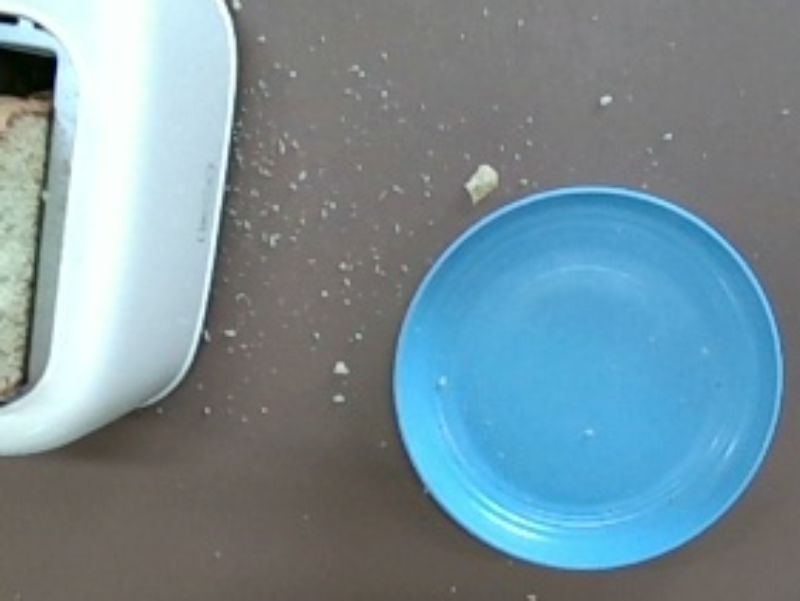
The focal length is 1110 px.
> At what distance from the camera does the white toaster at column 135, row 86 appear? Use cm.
41.8
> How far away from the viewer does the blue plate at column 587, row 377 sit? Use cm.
58.2
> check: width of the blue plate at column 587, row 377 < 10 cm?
no
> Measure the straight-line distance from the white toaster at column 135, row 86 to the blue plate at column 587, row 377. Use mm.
275
